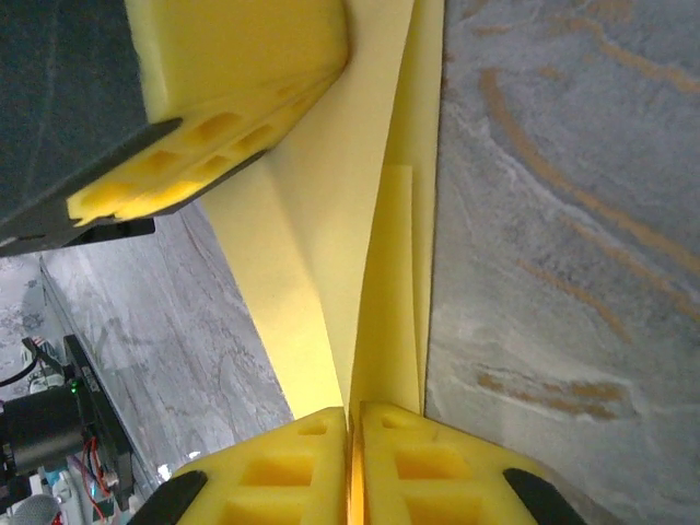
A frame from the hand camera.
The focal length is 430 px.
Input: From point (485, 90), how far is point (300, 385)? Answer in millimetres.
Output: 87 mm
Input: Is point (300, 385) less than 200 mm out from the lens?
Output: Yes
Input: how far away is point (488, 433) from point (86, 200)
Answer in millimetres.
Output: 83 mm
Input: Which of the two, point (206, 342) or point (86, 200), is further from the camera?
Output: Point (206, 342)
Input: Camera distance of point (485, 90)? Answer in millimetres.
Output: 66 mm
